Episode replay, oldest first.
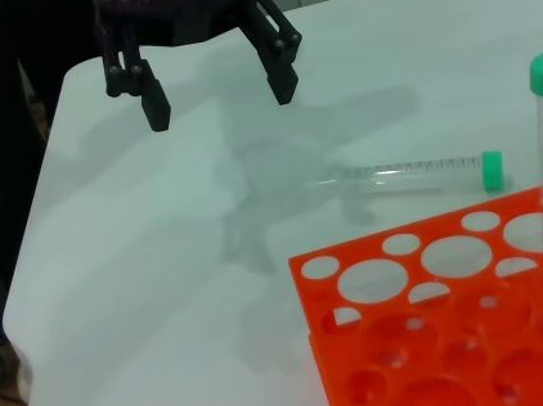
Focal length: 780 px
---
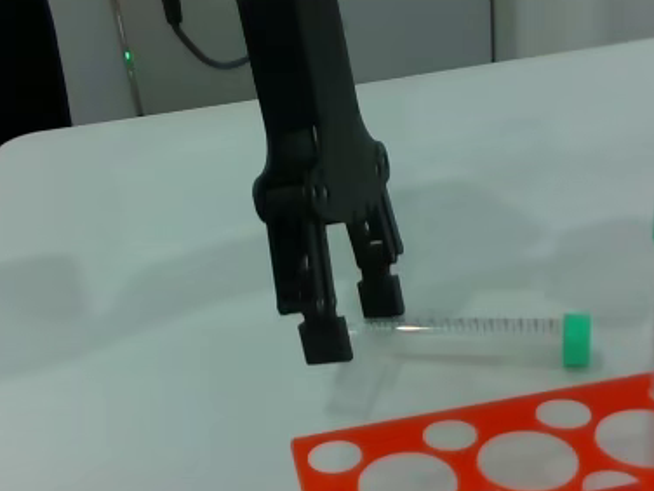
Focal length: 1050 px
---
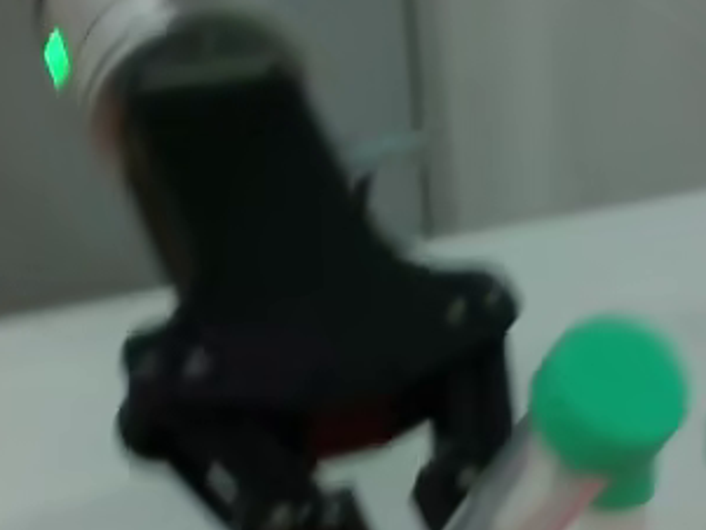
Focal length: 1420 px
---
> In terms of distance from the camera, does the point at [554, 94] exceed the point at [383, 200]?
no
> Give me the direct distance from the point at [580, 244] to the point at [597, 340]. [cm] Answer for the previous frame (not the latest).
The distance from the point at [580, 244] to the point at [597, 340] is 9.0 cm.
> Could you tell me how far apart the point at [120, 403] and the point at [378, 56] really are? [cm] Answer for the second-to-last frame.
Straight-line distance, the point at [120, 403] to the point at [378, 56]: 162.1 cm.
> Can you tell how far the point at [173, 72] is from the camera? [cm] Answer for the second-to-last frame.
The point at [173, 72] appears at a camera distance of 202.6 cm.
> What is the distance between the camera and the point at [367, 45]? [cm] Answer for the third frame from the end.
The range from the camera to the point at [367, 45] is 67.3 cm.
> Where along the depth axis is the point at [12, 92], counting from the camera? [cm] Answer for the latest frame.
The z-distance from the camera to the point at [12, 92] is 198.1 cm.
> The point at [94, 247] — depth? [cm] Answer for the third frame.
The point at [94, 247] appears at a camera distance of 206.0 cm.
